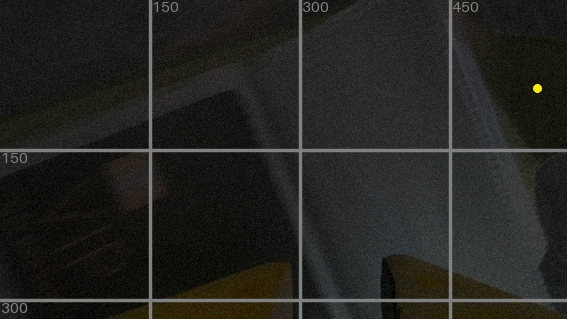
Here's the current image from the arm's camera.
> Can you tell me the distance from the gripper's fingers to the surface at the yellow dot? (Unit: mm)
116
